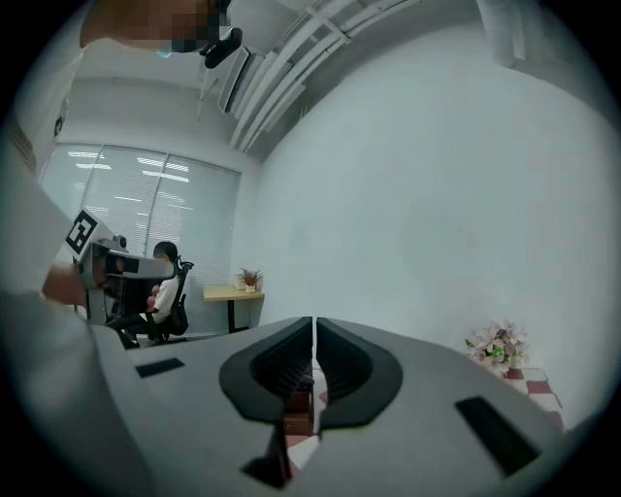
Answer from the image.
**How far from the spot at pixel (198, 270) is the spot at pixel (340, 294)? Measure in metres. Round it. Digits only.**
1.83

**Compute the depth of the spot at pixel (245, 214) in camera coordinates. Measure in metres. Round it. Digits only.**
1.95

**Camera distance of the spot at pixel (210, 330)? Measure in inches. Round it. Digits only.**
64

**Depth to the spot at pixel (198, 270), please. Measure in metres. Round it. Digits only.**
1.59

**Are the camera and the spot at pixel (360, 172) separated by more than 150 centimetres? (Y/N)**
N

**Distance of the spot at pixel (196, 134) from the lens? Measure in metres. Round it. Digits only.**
1.44

